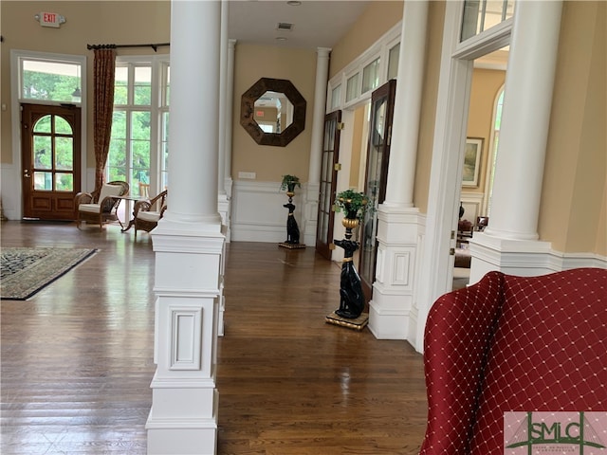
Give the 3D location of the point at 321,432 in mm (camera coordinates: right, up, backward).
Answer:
(86, -1004, -2154)

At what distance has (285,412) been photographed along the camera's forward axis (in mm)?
2312

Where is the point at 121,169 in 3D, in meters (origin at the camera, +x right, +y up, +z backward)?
(-3.59, 1.15, -8.71)

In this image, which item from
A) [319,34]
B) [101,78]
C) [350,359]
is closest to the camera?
[350,359]

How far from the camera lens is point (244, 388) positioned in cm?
254

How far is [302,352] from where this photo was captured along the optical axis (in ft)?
10.2

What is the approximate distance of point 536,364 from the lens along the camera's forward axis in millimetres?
1358

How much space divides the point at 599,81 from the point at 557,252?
73 centimetres

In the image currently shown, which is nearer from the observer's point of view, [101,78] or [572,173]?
[572,173]

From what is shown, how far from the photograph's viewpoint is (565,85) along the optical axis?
193cm

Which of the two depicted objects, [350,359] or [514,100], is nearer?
[514,100]

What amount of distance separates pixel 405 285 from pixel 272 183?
14.6 ft

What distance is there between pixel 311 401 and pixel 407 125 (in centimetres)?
216

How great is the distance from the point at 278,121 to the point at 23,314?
501 cm

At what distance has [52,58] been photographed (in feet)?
27.2

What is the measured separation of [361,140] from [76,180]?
18.3ft

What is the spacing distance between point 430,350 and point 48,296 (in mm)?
3818

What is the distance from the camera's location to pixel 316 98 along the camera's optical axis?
7.24 meters

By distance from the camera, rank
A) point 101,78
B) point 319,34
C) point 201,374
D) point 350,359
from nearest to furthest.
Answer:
point 201,374 < point 350,359 < point 319,34 < point 101,78

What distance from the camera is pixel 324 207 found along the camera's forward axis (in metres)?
6.98

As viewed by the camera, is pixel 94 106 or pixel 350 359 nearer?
pixel 350 359

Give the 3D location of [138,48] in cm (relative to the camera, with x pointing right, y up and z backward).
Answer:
(-310, 337, -830)

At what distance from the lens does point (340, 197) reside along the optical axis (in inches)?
142
